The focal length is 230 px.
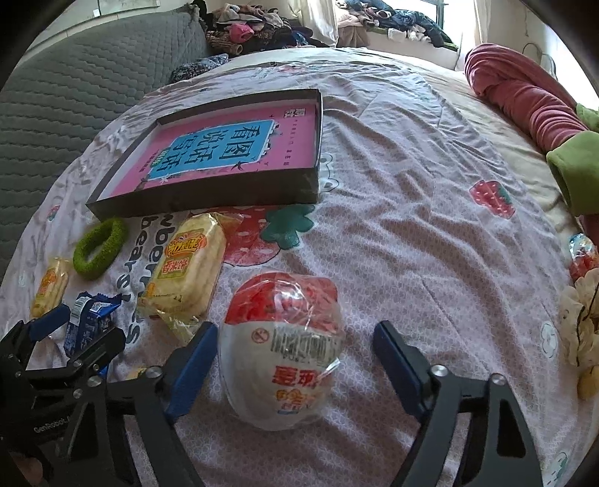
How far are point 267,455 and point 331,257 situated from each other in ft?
0.422

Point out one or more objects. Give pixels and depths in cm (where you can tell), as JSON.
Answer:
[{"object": "grey quilted headboard", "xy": [75, 93]}, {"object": "red-and-white egg-shaped packet", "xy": [282, 346], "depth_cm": 7.4}]

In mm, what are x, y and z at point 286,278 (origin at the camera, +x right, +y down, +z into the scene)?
(-5, 7, 97)

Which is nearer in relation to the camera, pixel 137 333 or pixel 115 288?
pixel 137 333

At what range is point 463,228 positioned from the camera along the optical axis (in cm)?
15.3

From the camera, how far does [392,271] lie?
0.142 meters

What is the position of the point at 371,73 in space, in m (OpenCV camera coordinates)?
(0.182, -0.462, 0.402)

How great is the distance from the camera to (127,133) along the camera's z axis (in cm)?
38.2

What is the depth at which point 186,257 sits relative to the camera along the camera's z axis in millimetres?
132

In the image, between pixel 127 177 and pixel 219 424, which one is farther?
pixel 127 177

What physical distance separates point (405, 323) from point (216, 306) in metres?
0.116

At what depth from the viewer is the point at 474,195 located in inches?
6.99

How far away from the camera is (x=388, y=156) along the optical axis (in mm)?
214

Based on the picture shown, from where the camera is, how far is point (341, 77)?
1.143ft

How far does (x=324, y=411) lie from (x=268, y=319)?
2.35 inches

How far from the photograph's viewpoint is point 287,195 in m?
0.188

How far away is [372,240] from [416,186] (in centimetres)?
8.3

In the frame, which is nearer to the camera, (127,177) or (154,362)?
(154,362)
